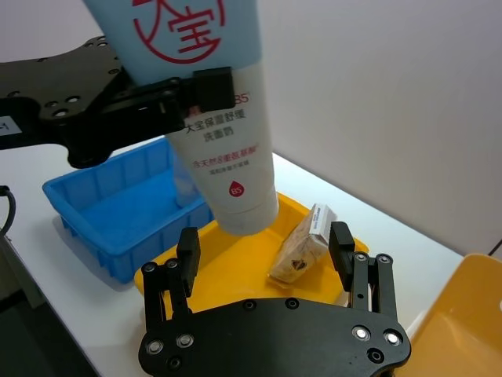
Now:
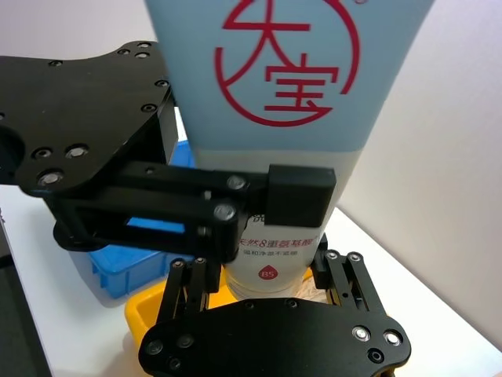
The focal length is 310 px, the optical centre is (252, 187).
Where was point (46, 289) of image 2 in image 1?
[62, 286]
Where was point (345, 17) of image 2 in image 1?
out of view
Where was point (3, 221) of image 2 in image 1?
[9, 240]
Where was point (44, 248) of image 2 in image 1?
[52, 254]
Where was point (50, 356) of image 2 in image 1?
[79, 337]
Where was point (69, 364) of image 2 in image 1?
[96, 340]
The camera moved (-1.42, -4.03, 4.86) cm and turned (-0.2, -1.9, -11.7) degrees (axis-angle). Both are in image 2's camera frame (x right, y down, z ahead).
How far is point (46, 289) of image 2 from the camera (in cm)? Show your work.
Match in image 1: (62, 286)
Lens distortion: small
Without the rotation = (62, 286) rotated by (0.2, 1.9, 11.7) degrees = (60, 244)
Disparity in y = 244 - 289 = -45 px
Pixels from centre = 244 - 187 = 57 px
Depth = (focal length * move down - pixels from centre * move ahead) / disparity = (310 * (-4.03) - 57 * 4.86) / (-45) = (-1249.3 - 277.02) / (-45) = -1526.32 / (-45) = 33.9 cm
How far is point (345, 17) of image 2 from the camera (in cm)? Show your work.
Match in image 1: out of view, so can't triangulate
Estimated depth ≈ 7.3 cm
